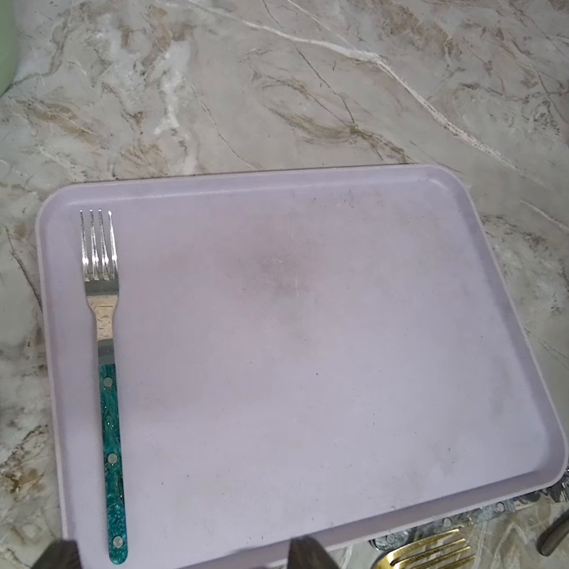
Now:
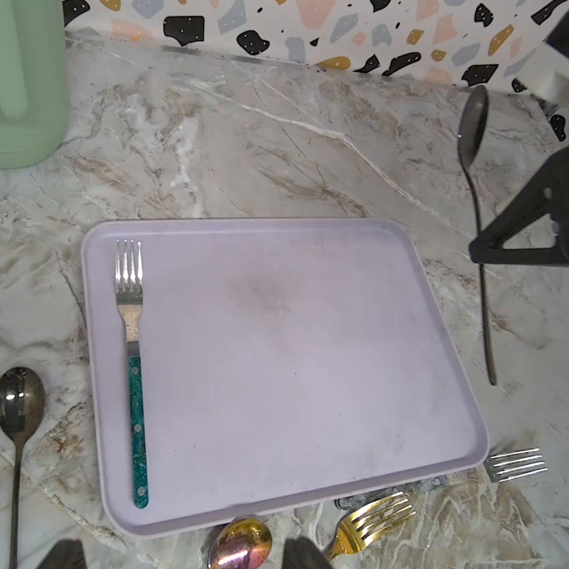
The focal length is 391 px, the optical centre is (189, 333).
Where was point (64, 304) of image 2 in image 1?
[17, 297]
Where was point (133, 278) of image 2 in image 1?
[104, 259]
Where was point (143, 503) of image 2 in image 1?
[121, 557]
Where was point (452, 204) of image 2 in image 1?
[517, 141]
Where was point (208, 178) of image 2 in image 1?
[203, 121]
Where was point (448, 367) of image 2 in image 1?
[513, 356]
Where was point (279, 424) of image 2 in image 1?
[297, 441]
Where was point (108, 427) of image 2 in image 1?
[75, 456]
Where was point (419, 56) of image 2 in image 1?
out of view
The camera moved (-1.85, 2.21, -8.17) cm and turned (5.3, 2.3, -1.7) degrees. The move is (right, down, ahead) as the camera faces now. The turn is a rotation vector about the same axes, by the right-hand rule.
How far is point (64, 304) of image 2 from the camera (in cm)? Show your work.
In image 1: (17, 297)
Lens distortion: small
With the camera's turn undone = (17, 297) rotated by (-5.3, -2.3, 1.7) degrees = (-1, 328)
Disparity in x = -1 - 64 = -65 px
Pixels from centre = -1 - 189 = -190 px
Depth = (focal length * move right - pixels from centre * move ahead) / disparity = (391 * (-1.85) - (-190) * (-8.17)) / (-65) = (-723.35 - 1552.3) / (-65) = -2275.65 / (-65) = 35.0 cm
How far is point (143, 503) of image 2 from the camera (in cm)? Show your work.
In image 1: (121, 557)
Lens distortion: small, but non-square pixels can throw off triangulation
Estimated depth ~ 30.0 cm
